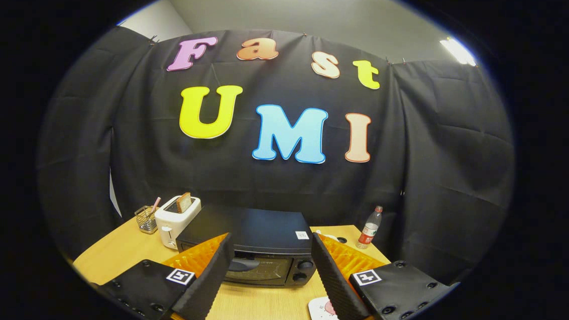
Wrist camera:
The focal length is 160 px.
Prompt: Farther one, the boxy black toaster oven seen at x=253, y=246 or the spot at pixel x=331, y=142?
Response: spot at pixel x=331, y=142

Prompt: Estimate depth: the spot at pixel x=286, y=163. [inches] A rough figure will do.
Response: 29

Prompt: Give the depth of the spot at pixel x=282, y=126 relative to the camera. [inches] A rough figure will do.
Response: 29

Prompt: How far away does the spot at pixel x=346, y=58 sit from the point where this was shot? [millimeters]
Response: 780

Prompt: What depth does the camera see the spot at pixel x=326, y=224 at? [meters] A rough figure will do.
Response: 0.79

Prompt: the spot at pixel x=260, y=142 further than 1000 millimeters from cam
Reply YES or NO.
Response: NO

